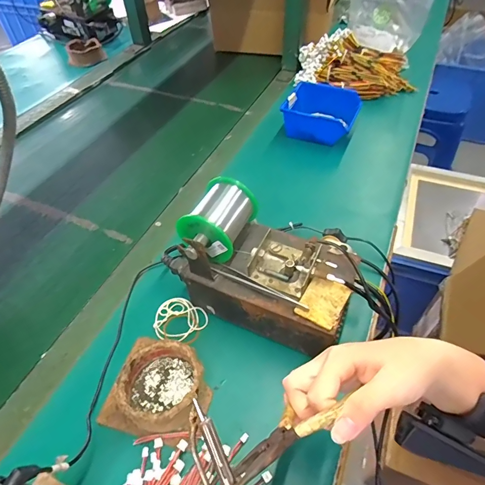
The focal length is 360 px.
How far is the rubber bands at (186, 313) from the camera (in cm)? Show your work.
Edges: (154, 321), (208, 321)
Physical span ≈ 6.8 cm
Span in the image = 208 - 154 = 54 px
Depth = focal length × physical span / span in the image = 360 × 6.8 / 54 = 45.3 cm
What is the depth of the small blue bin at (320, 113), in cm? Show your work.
Edges: (280, 109), (360, 109)
Physical span ≈ 15.6 cm
Span in the image = 360 - 280 = 80 px
Depth = focal length × physical span / span in the image = 360 × 15.6 / 80 = 70.2 cm
